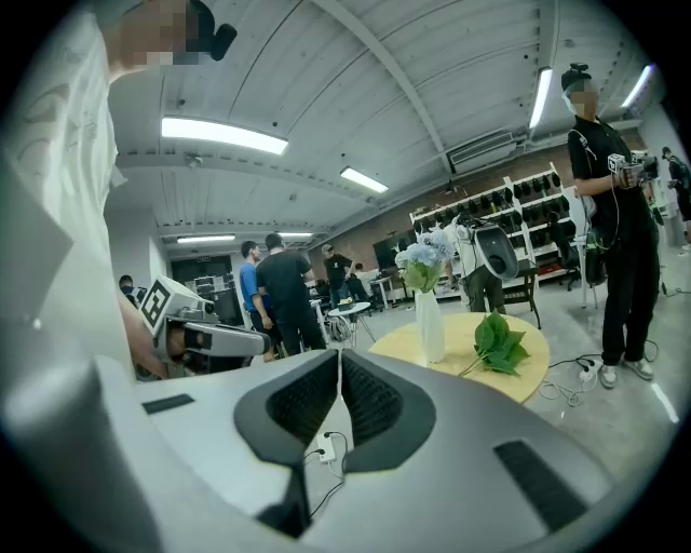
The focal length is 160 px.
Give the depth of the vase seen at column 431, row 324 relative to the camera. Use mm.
Looking through the camera, the vase seen at column 431, row 324 is about 395 mm away.
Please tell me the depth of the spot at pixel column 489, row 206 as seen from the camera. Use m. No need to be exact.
Looking through the camera, the spot at pixel column 489, row 206 is about 2.25 m away.
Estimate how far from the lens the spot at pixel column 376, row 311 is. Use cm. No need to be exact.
The spot at pixel column 376, row 311 has a depth from the camera of 398 cm.
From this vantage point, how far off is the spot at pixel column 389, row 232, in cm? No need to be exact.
The camera is separated from the spot at pixel column 389, row 232 by 410 cm.
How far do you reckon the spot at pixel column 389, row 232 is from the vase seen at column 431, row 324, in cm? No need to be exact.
The 3D distance between the spot at pixel column 389, row 232 and the vase seen at column 431, row 324 comes to 398 cm.
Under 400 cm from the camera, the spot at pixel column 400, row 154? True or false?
true
